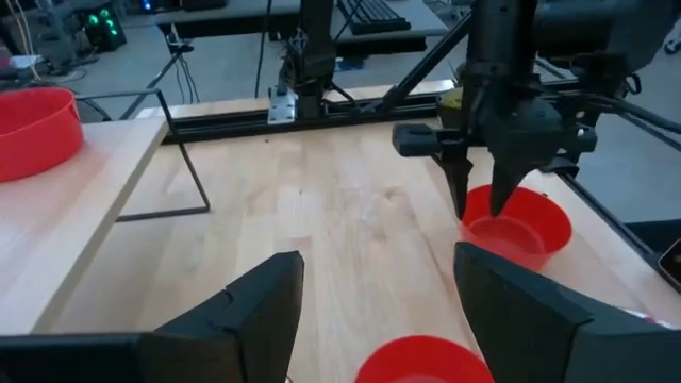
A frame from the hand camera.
The red mini bowl located at <40, 131> is located 0.342 m from the end effector's fingertips.
